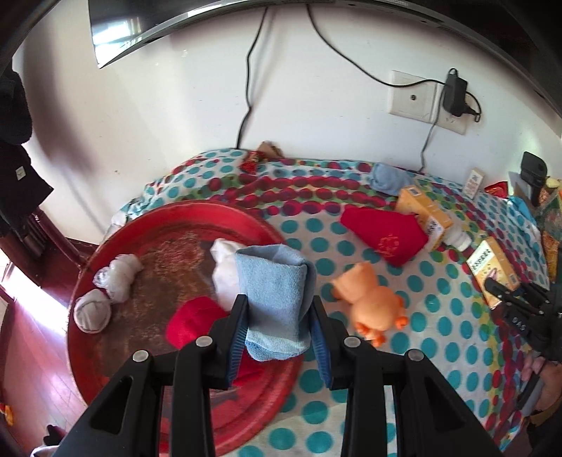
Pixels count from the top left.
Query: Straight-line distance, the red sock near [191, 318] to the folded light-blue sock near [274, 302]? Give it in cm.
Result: About 11.4 cm.
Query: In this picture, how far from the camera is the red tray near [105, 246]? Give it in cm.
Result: About 25.5 cm.
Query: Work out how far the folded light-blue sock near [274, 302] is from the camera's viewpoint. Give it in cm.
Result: About 9.9 cm.
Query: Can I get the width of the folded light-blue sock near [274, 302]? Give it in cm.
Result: About 3.2 cm.
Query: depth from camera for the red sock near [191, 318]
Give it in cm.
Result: About 17.4 cm.
